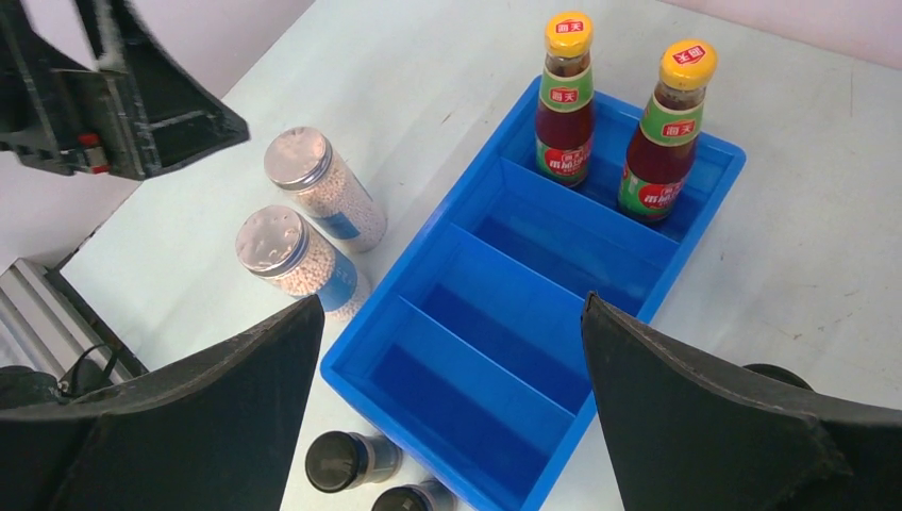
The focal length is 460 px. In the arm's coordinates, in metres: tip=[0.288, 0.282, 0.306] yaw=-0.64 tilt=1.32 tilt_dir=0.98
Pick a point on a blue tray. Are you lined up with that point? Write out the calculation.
Blue tray: pixel (455, 362)
Going straight down, the gripper lands at: (522, 405)
Gap right in the image ≈ -0.060 m
Gap up in the image ≈ 0.042 m
Image right, in the arm's axes = (cos(yaw), sin(yaw)) = (cos(-0.64), sin(-0.64)) = (0.802, -0.597)
Image up, in the arm's axes = (-sin(yaw), cos(yaw)) = (0.597, 0.802)
Move = gap right × image right + gap up × image up = -0.060 × (0.802, -0.597) + 0.042 × (0.597, 0.802) = (-0.023, 0.070) m
Goal = tip + move = (0.288, 0.282) + (-0.023, 0.070) = (0.265, 0.352) m
Distance to move = √((-0.023)² + 0.070²) = 0.074 m
Lined up (within 0.02 m)? 0.074 ≥ 0.02, so no
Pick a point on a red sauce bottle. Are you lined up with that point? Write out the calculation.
Red sauce bottle: pixel (565, 116)
Going straight down, the gripper lands at: (522, 405)
Gap right in the image ≈ 0.058 m
Gap up in the image ≈ 0.208 m
Image right, in the arm's axes = (cos(yaw), sin(yaw)) = (cos(-0.64), sin(-0.64)) = (0.802, -0.597)
Image up, in the arm's axes = (-sin(yaw), cos(yaw)) = (0.597, 0.802)
Move = gap right × image right + gap up × image up = 0.058 × (0.802, -0.597) + 0.208 × (0.597, 0.802) = (0.171, 0.132) m
Goal = tip + move = (0.288, 0.282) + (0.171, 0.132) = (0.459, 0.414) m
Distance to move = √(0.171² + 0.132²) = 0.216 m
Lined up (within 0.02 m)? 0.216 ≥ 0.02, so no
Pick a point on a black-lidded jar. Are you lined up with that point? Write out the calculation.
Black-lidded jar: pixel (352, 460)
Going straight down, the gripper lands at: (522, 405)
Gap right in the image ≈ -0.114 m
Gap up in the image ≈ -0.043 m
Image right, in the arm's axes = (cos(yaw), sin(yaw)) = (cos(-0.64), sin(-0.64)) = (0.802, -0.597)
Image up, in the arm's axes = (-sin(yaw), cos(yaw)) = (0.597, 0.802)
Move = gap right × image right + gap up × image up = -0.114 × (0.802, -0.597) + (-0.043) × (0.597, 0.802) = (-0.117, 0.034) m
Goal = tip + move = (0.288, 0.282) + (-0.117, 0.034) = (0.171, 0.316) m
Distance to move = √((-0.117)² + 0.034²) = 0.122 m
Lined up (within 0.02 m)? 0.122 ≥ 0.02, so no
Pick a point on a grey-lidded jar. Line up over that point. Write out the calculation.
Grey-lidded jar: pixel (308, 170)
Going straight down, the gripper lands at: (522, 405)
Gap right in the image ≈ -0.150 m
Gap up in the image ≈ 0.173 m
Image right, in the arm's axes = (cos(yaw), sin(yaw)) = (cos(-0.64), sin(-0.64)) = (0.802, -0.597)
Image up, in the arm's axes = (-sin(yaw), cos(yaw)) = (0.597, 0.802)
Move = gap right × image right + gap up × image up = -0.150 × (0.802, -0.597) + 0.173 × (0.597, 0.802) = (-0.017, 0.228) m
Goal = tip + move = (0.288, 0.282) + (-0.017, 0.228) = (0.271, 0.510) m
Distance to move = √((-0.017)² + 0.228²) = 0.229 m
Already lined up (within 0.02 m)? 0.229 ≥ 0.02, so no
